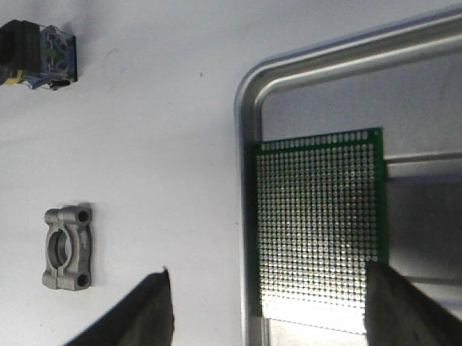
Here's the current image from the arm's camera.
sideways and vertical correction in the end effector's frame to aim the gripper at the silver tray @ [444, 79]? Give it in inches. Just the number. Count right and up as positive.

2.4, 2.1

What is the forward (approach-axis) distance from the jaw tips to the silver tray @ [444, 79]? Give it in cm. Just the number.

5.2

